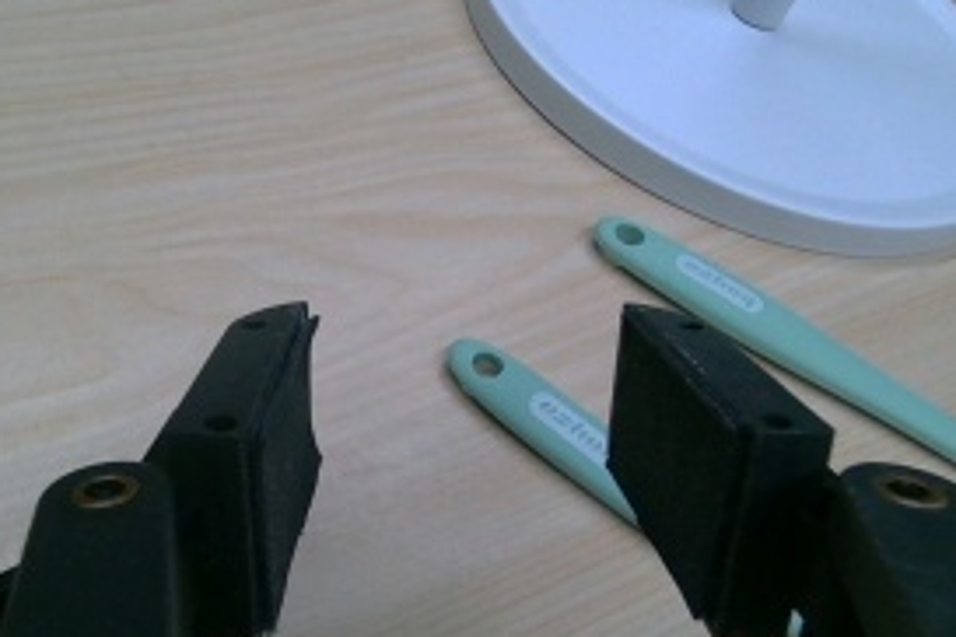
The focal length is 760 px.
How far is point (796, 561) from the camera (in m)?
0.080
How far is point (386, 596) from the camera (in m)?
0.143
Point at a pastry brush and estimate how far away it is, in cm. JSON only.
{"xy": [534, 418], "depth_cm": 16.3}
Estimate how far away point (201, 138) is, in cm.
19.8
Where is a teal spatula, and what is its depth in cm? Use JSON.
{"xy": [796, 358], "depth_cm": 19.0}
